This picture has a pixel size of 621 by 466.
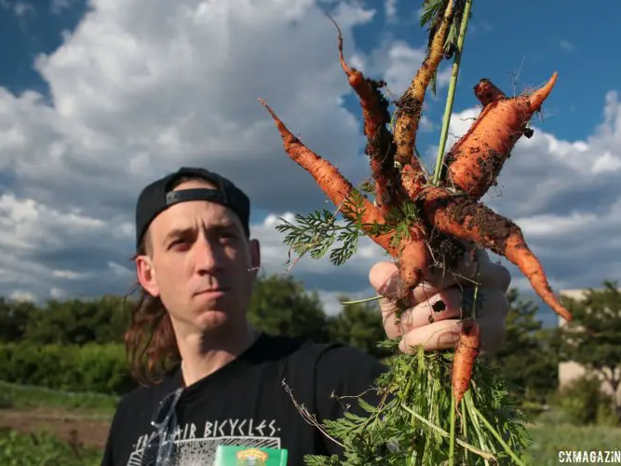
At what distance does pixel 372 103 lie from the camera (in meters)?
1.42

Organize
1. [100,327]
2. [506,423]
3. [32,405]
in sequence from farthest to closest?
[100,327]
[32,405]
[506,423]

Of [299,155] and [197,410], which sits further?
[197,410]

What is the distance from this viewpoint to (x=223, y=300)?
9.78 ft

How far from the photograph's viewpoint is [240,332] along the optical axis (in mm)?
3175

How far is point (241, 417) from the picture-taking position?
284 centimetres

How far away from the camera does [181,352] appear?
336 cm

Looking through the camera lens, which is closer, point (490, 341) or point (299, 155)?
point (490, 341)

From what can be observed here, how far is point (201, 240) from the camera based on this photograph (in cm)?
304

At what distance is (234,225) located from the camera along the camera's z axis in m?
3.17

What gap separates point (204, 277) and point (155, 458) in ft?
3.12

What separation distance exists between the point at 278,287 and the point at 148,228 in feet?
97.1

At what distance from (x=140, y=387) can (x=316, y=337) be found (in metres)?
31.9

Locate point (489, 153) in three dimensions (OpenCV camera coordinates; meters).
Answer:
(0.60, -0.27, 1.87)

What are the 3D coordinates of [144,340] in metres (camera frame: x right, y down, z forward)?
(-1.15, 0.75, 3.86)

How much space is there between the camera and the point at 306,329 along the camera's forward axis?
34.2m

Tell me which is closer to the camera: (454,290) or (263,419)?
(454,290)

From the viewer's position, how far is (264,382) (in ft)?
9.75

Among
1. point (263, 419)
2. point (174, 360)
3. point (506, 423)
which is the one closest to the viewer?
point (506, 423)

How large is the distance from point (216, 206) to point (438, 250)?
1.75 m

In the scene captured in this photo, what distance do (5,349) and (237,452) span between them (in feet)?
111

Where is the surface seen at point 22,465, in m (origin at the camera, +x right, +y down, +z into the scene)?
(-3.53, 2.85, 6.81)

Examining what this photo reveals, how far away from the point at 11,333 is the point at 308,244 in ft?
187
